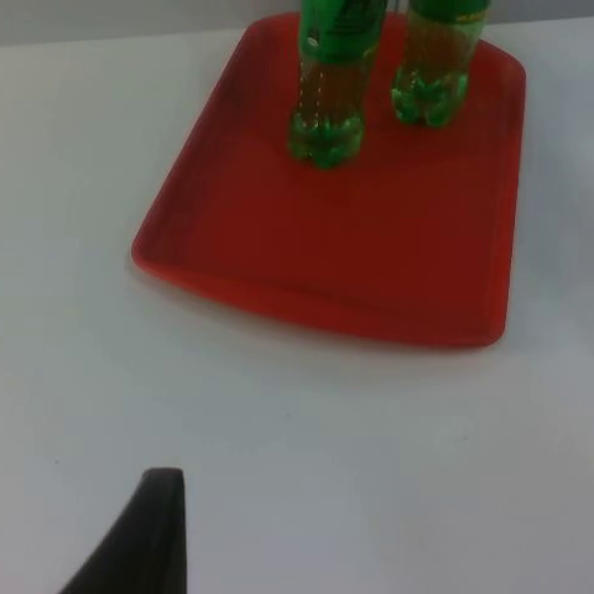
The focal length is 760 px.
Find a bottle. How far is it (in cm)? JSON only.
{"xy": [340, 30], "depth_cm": 51.1}
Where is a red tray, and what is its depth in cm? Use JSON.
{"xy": [387, 246], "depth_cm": 55.1}
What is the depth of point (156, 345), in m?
0.497
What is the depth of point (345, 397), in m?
0.472
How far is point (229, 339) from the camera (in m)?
0.501
